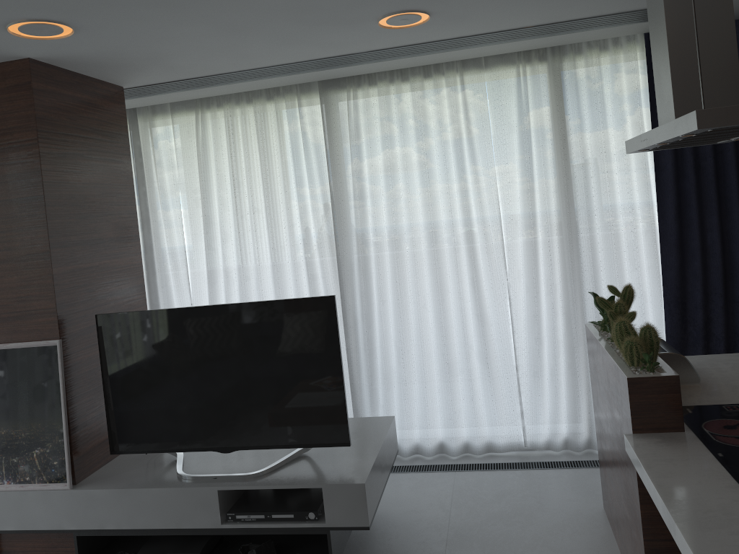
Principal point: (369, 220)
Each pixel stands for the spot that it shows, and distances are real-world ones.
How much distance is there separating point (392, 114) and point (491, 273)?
123cm

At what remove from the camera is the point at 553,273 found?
4.04 m

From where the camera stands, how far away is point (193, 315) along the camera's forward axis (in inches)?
121

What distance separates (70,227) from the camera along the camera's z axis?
3193 millimetres

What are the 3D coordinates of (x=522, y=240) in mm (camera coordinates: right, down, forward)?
(986, 131, 4100)

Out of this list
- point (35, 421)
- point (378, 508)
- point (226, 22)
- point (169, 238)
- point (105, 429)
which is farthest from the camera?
point (169, 238)

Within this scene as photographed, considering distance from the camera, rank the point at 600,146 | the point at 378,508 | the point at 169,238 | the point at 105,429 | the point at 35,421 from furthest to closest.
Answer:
the point at 169,238 > the point at 600,146 > the point at 378,508 > the point at 105,429 > the point at 35,421

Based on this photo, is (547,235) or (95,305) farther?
(547,235)

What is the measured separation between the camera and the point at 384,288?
4.25 m

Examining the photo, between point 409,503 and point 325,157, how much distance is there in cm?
221

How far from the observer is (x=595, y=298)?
3121 mm

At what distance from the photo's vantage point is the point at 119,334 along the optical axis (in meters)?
3.14

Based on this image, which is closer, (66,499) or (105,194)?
(66,499)

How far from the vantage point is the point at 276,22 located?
288 centimetres

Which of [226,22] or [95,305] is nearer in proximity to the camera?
[226,22]

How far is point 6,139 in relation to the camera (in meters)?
3.06

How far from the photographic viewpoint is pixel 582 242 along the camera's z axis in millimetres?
4013

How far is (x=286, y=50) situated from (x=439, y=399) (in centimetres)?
243

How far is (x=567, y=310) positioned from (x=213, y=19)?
2.72 meters

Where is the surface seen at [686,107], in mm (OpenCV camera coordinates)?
(1243, -440, 2497)

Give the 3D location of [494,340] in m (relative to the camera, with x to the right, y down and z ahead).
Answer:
(0.81, 0.78, 4.14)

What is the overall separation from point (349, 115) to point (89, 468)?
2.52m

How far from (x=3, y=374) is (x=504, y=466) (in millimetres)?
2863
